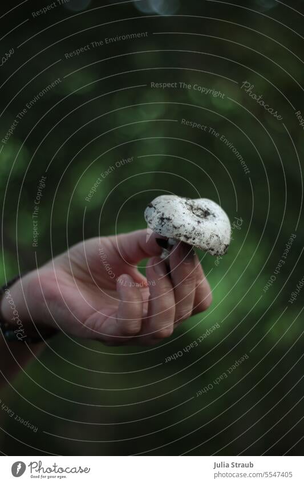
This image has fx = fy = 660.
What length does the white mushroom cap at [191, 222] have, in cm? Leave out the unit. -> 7
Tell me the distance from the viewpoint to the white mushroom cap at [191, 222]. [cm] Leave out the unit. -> 50
